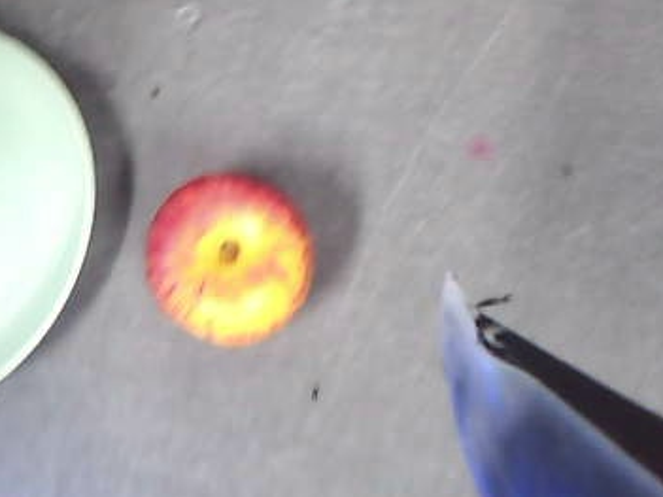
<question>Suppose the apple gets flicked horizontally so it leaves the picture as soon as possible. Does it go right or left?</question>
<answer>Left.</answer>
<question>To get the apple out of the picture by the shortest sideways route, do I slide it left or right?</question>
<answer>Left.</answer>
